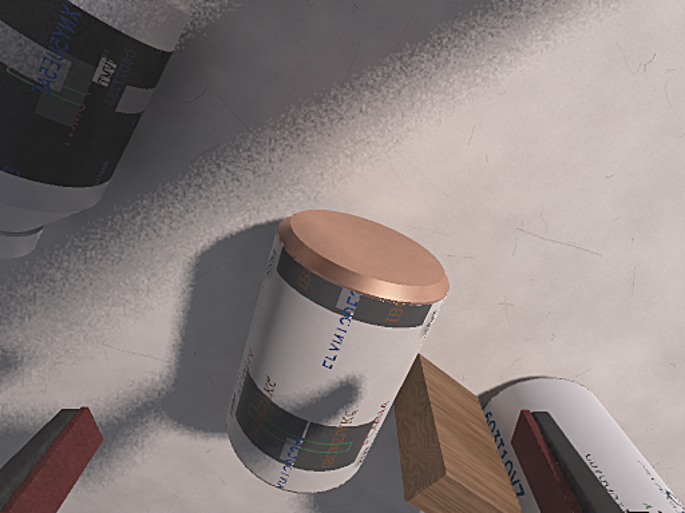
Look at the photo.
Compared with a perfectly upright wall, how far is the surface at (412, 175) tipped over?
About 90°
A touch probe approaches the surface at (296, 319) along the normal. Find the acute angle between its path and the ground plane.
About 60°
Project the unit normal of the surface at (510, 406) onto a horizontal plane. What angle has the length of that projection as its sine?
About 90°
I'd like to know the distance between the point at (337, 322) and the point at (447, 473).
About 3.2 inches
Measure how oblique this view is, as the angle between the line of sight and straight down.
About 23°
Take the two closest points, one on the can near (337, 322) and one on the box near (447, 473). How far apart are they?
About 0.4 inches
